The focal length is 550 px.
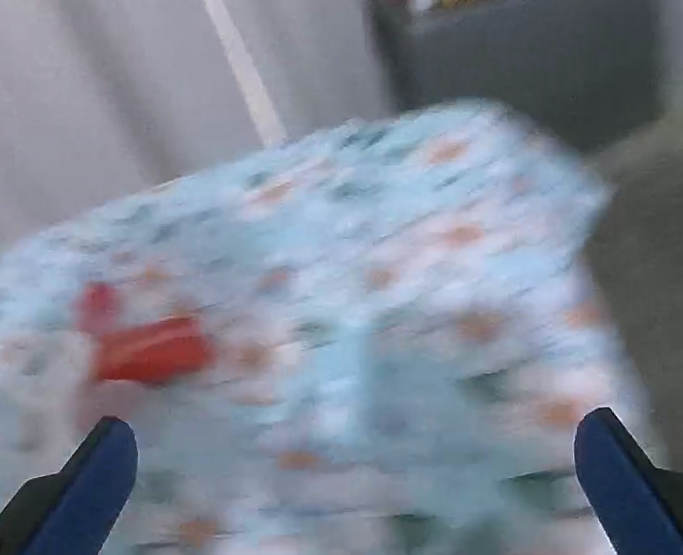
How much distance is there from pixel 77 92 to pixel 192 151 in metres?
0.30

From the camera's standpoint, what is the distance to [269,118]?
1.13m

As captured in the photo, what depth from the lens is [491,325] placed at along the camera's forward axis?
0.29 meters

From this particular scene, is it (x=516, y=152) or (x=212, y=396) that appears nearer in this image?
(x=212, y=396)

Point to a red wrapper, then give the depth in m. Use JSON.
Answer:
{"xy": [150, 350], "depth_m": 0.322}

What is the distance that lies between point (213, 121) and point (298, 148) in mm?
715

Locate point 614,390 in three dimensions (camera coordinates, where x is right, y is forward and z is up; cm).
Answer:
(13.4, 24.1, -5.6)

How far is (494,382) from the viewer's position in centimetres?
26.5

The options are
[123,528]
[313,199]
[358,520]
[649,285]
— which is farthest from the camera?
[649,285]

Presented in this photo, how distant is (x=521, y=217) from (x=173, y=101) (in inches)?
36.65

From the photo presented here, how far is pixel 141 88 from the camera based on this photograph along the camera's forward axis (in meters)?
1.07

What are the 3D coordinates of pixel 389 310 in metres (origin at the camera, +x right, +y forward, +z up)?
(0.028, 0.317, -0.019)

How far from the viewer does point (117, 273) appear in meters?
0.43

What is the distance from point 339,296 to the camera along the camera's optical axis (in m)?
0.33

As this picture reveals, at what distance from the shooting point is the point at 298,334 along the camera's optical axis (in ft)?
1.04

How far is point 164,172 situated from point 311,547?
1.13m

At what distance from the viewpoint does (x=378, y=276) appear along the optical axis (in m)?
0.34

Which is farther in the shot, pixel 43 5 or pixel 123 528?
pixel 43 5
